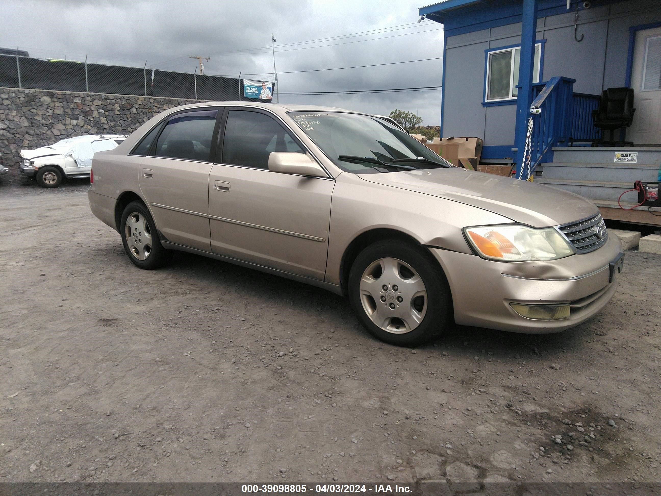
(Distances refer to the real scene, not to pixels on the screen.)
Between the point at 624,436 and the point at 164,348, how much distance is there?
108 inches

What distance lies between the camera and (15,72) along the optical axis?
20219mm

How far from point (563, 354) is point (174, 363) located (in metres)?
2.53

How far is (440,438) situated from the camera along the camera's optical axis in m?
2.44

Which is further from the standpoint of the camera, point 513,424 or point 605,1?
point 605,1

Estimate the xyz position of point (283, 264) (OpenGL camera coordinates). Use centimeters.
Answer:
(-37, -13, -400)

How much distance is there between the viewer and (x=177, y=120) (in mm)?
4984

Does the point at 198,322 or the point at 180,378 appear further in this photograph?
the point at 198,322

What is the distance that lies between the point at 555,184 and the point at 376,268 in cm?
561

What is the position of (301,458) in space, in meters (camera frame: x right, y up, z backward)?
(-0.13, -0.95, -2.30)

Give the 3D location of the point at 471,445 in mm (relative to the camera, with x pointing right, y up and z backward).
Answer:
(661, -926, -2389)

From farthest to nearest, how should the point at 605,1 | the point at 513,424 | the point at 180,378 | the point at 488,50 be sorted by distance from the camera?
1. the point at 488,50
2. the point at 605,1
3. the point at 180,378
4. the point at 513,424

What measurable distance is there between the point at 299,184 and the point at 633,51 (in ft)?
26.8

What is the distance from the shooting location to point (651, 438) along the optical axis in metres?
2.43

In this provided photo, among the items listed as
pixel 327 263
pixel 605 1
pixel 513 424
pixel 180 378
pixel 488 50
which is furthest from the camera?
pixel 488 50

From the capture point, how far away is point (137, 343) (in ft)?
11.6

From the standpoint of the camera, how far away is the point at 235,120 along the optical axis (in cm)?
445

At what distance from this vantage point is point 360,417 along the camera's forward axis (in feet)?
8.60

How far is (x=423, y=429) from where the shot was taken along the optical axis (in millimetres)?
2518

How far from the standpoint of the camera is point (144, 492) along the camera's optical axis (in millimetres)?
2088

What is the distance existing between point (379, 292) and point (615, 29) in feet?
28.4

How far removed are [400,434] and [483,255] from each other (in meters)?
1.17

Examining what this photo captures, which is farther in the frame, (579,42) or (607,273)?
(579,42)
